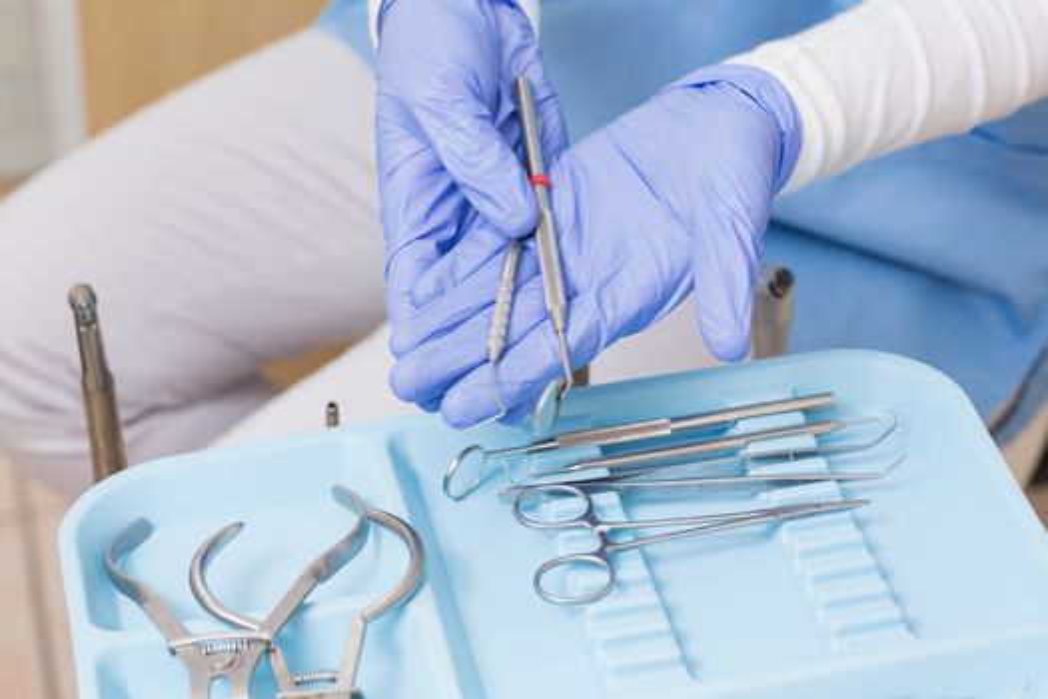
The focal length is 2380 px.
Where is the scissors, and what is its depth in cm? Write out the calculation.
Position in the image: (605, 528)
Edge pixels: (518, 520), (865, 504)
Apparent span = sqrt((865 - 518)^2 + (520 - 504)^2) = 347 px
Physical span ≈ 13.1 cm
Distance from the camera = focal length * physical span / apparent span = 2380 * 13.1 / 347 = 89.9 cm
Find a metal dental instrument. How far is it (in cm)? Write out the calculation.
Position in the image: (707, 484)
Edge pixels: (500, 492), (903, 460)
Apparent span = sqrt((903 - 500)^2 + (492 - 460)^2) = 404 px
Physical span ≈ 15.4 cm
Distance from the camera = focal length * physical span / apparent span = 2380 * 15.4 / 404 = 90.7 cm
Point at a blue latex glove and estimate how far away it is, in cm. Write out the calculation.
Position in the image: (631, 242)
Edge pixels: (444, 406), (791, 102)
Apparent span = sqrt((791 - 444)^2 + (406 - 102)^2) = 461 px
Physical span ≈ 18.6 cm
Distance from the camera = focal length * physical span / apparent span = 2380 * 18.6 / 461 = 96.0 cm
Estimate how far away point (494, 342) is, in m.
0.921
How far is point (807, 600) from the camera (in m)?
0.878
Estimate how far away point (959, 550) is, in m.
0.898
